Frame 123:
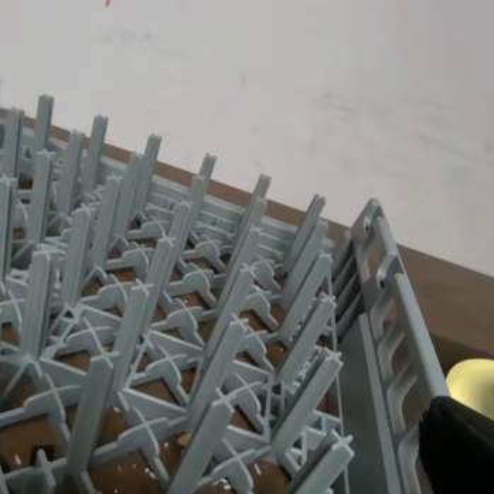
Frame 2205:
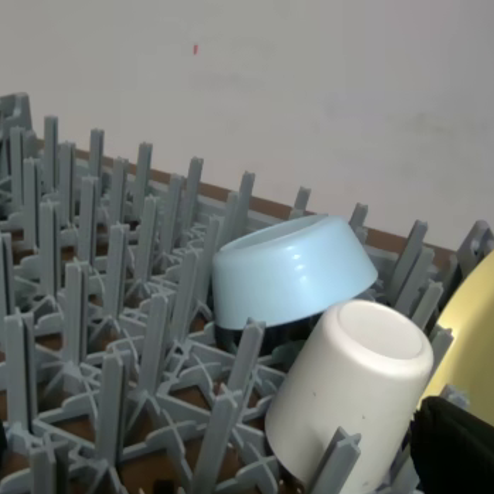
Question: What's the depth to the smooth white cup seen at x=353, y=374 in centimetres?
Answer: The depth is 21.4 centimeters.

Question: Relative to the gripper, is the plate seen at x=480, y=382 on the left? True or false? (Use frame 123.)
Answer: false

